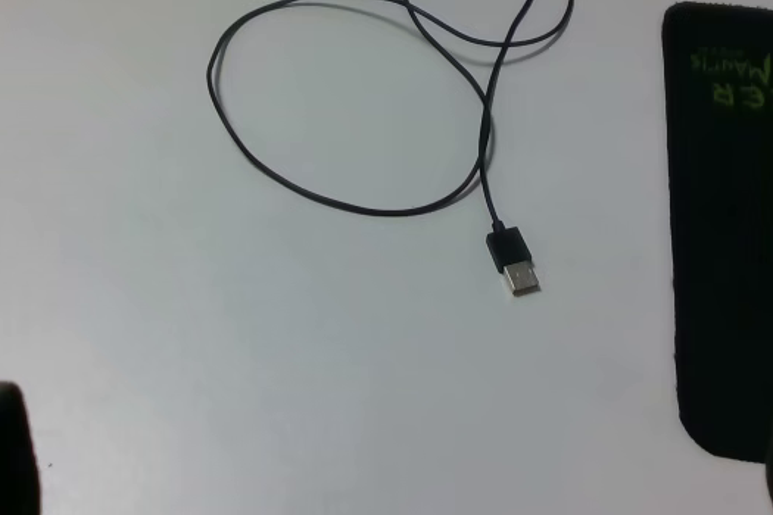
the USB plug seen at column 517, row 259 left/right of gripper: Right
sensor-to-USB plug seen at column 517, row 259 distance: 38.8 cm
